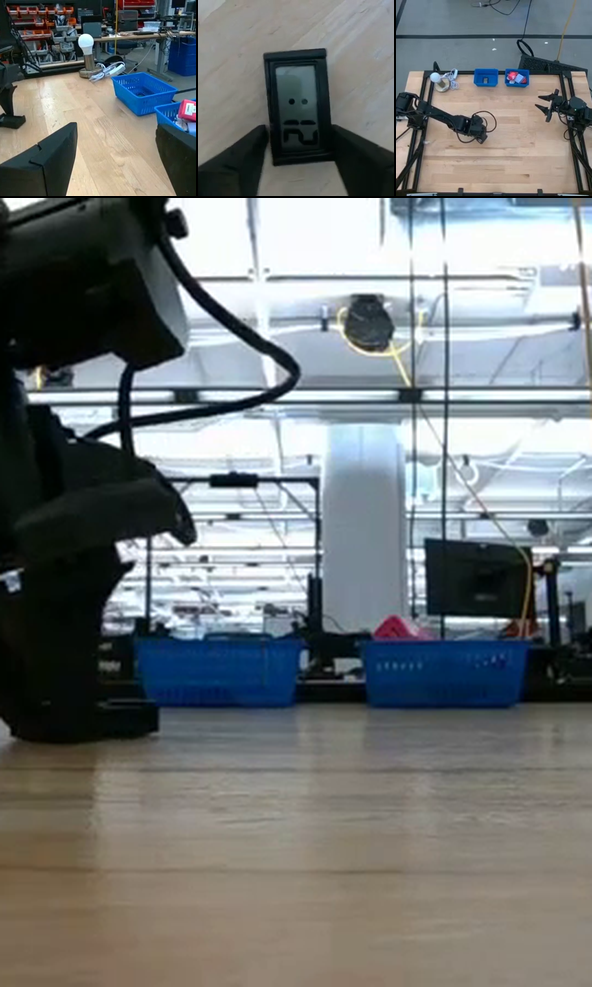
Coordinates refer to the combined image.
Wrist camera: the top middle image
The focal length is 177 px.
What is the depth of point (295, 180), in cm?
11.7
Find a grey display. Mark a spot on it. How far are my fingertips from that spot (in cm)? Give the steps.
Where the fingertips would meet: pixel (296, 130), depth ≈ 11.0 cm
Grey display: pixel (298, 106), depth ≈ 9.2 cm
Ahead = object depth − fingertip depth = 9.2 − 11.0 = -1.8 cm
Right of the fingertips ≈ -0.1 cm
Down from the fingertips ≈ -1.6 cm
Distance = √(ahead² + right² + down²) = √((-1.8)² + (-0.1)² + (-1.6)²) = 2.4 cm
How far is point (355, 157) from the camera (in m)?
0.076
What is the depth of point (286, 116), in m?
0.092
